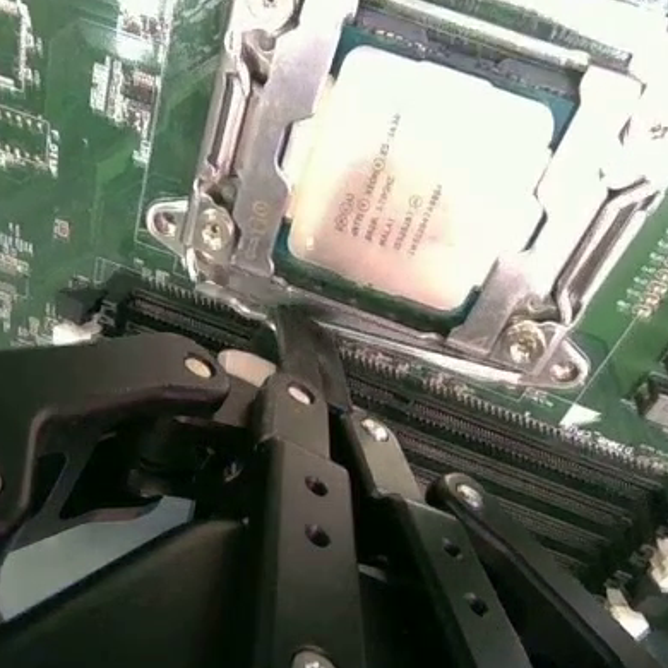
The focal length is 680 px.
Pushing it away from the image centre, which direction does the cpu go: left or right?
right
Is it true that the cpu is anywhere but the right half of the image?
no
